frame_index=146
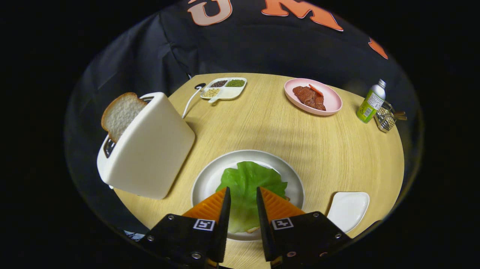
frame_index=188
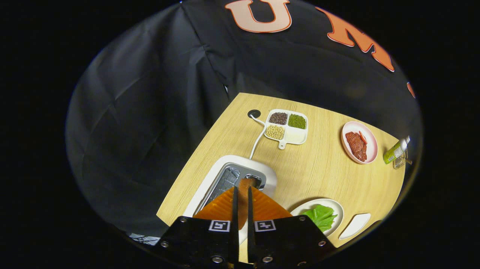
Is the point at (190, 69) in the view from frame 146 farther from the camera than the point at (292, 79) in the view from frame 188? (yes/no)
yes
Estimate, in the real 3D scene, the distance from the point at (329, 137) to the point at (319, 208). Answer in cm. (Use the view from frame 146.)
19.4
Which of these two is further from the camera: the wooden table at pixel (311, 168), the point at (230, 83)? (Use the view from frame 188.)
point at (230, 83)
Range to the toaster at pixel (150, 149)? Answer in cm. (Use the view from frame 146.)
15.6
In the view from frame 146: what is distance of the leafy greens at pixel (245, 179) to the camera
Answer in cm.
18.7
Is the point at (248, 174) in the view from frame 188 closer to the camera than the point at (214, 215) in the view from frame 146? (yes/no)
no
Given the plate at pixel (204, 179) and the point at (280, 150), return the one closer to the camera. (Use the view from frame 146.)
plate at pixel (204, 179)
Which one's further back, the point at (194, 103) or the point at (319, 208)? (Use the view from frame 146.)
point at (194, 103)
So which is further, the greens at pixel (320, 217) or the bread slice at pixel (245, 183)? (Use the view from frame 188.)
greens
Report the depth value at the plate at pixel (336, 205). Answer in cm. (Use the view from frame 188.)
21.8
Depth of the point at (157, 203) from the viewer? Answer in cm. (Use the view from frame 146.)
20.0
